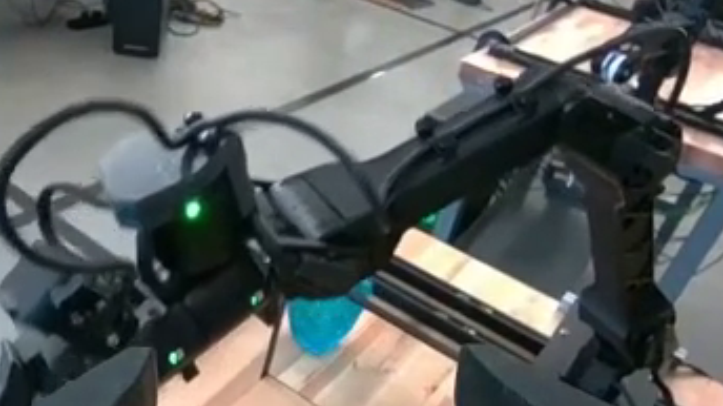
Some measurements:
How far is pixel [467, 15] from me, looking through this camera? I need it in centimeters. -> 563.1
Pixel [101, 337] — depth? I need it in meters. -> 0.330
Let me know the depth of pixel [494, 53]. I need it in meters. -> 1.928
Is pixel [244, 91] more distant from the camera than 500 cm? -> no
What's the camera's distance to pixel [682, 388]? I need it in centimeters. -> 84.6
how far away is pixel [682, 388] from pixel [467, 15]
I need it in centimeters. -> 508.4
